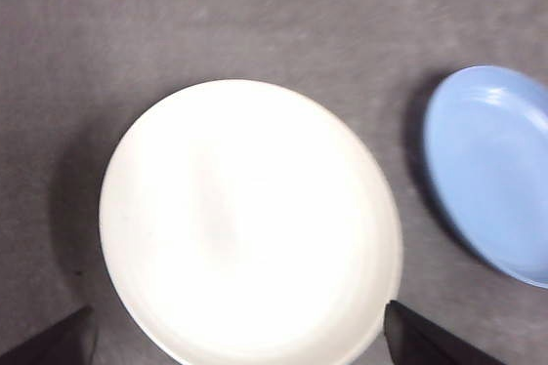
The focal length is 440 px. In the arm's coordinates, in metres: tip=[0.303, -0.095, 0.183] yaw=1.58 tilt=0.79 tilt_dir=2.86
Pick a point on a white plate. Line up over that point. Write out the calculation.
White plate: at (249, 233)
Going straight down, the gripper lands at: (174, 355)
Offset right in the picture ≈ 0.051 m
Offset up in the picture ≈ 0.083 m
Picture right, in the arm's axes = (cos(yaw), sin(yaw)) = (cos(1.58), sin(1.58)) = (-0.009, 1.000)
Picture up, in the arm's axes = (-sin(yaw), cos(yaw)) = (-1.000, -0.009)
Move = offset right × picture right + offset up × picture up = 0.051 × (-0.009, 1.000) + 0.083 × (-1.000, -0.009) = (-0.083, 0.050) m
New position = tip + move = (0.303, -0.095) + (-0.083, 0.050) = (0.220, -0.045) m
Length of the move = √((-0.083)² + 0.050²) = 0.097 m
Lined up before the move (within 0.02 m)? 0.097 ≥ 0.02, so no
